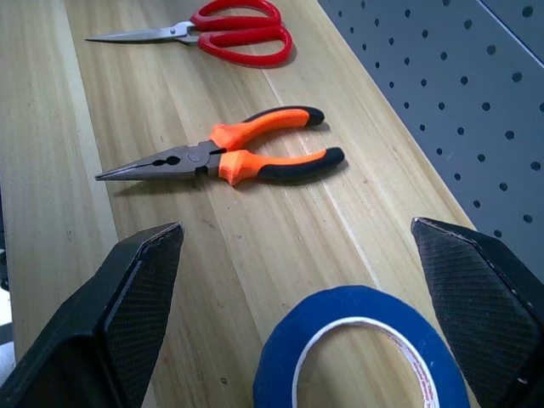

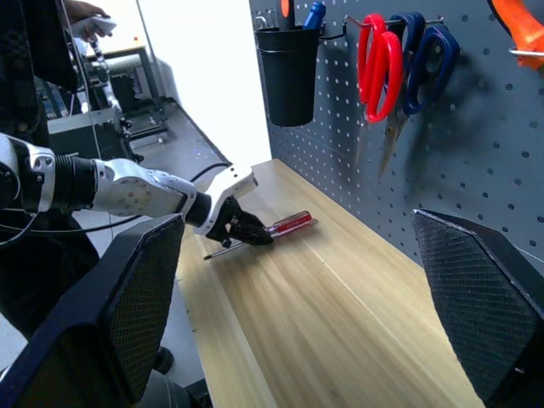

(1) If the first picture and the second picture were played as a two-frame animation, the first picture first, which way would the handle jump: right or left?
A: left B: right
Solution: B
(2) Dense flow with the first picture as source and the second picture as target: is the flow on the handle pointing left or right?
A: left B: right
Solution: B
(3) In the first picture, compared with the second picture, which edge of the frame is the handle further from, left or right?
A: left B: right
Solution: B
